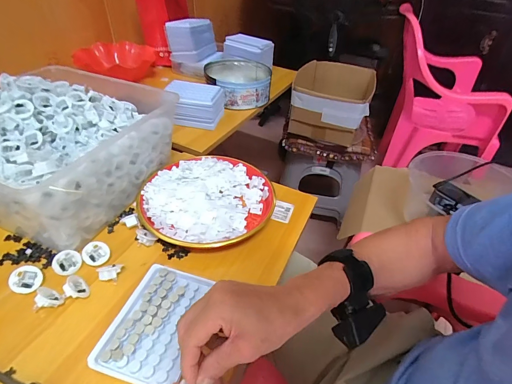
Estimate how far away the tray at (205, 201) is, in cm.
51.9
